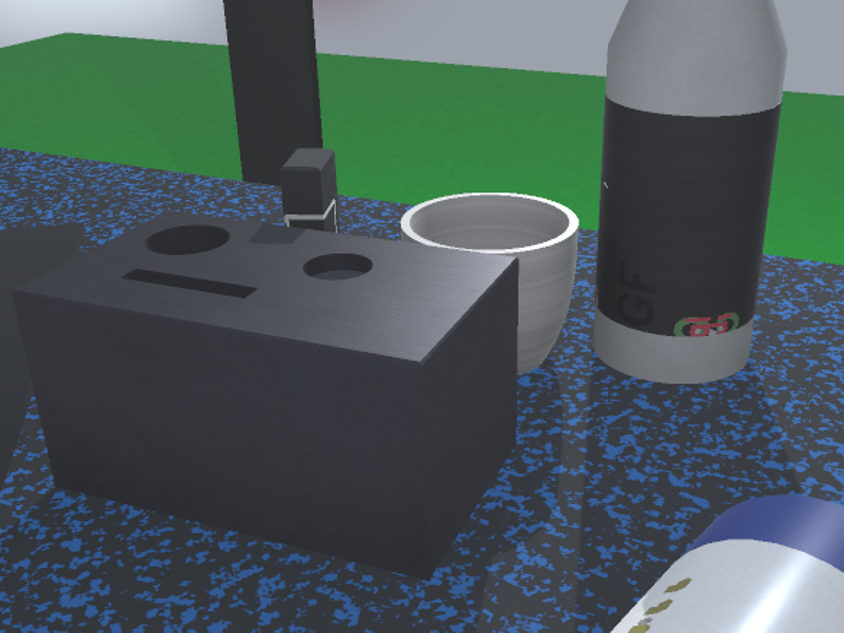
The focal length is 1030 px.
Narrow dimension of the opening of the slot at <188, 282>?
roughly 0.2 in

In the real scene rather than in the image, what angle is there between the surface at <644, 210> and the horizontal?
roughly 90 degrees

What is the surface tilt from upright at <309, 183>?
roughly 0 degrees

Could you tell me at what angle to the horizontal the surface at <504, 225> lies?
roughly 88 degrees

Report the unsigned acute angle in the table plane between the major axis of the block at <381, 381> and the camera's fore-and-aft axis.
roughly 66 degrees

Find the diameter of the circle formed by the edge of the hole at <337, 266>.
roughly 0.6 in

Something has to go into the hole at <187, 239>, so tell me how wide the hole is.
roughly 0.8 in

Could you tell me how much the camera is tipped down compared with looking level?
roughly 25 degrees

